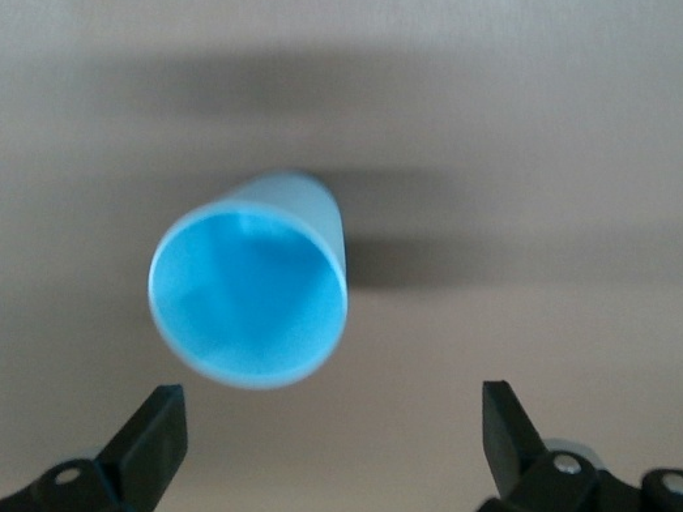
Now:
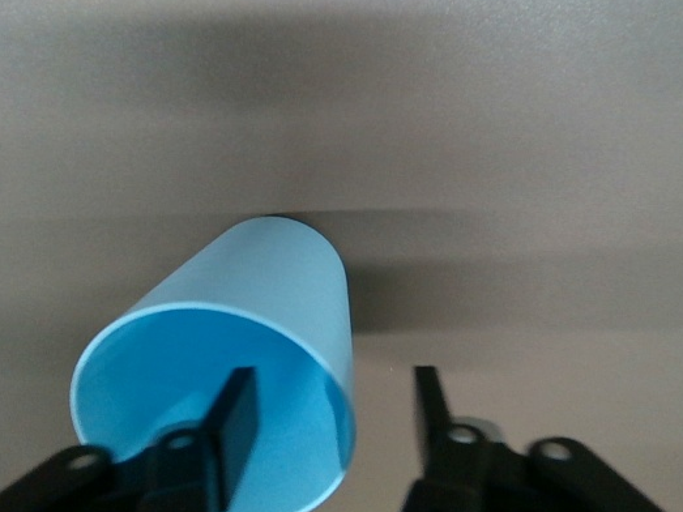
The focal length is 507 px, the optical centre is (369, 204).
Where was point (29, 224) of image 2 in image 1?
[95, 181]
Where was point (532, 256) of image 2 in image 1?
[491, 209]
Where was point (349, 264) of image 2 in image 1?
[348, 215]
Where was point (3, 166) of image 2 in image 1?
[78, 134]
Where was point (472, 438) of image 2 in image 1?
on the gripper
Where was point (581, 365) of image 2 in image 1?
[534, 301]
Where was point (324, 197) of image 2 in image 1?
[329, 161]
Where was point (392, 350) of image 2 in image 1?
[381, 288]
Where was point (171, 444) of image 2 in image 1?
on the gripper
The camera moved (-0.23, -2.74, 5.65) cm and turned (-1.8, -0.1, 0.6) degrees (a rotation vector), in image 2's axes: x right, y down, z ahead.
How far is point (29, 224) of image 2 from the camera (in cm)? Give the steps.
In image 1: (95, 181)
Lens distortion: small
Without the rotation = (95, 181) rotated by (1.8, 0.1, -0.6) degrees = (95, 168)
Disparity in x = 95 - 29 = 66 px
Pixels from centre = 95 - 369 = -274 px
Depth = (focal length * move right - pixels from centre * move ahead) / disparity = (507 * (-0.23) - (-274) * 5.65) / 66 = (-116.61 - (-1548.1)) / 66 = 1431.49 / 66 = 21.7 cm
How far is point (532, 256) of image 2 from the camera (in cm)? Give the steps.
In image 1: (491, 209)
Lens distortion: small
Without the rotation = (491, 209) rotated by (1.8, 0.1, -0.6) degrees = (492, 192)
Disparity in y = 192 - 256 = -64 px
Pixels from centre = 192 - 204 = -12 px
Depth = (focal length * move down - pixels from centre * move ahead) / disparity = (507 * (-2.74) - (-12) * 5.65) / (-64) = (-1389.18 - (-67.8)) / (-64) = -1321.38 / (-64) = 20.6 cm
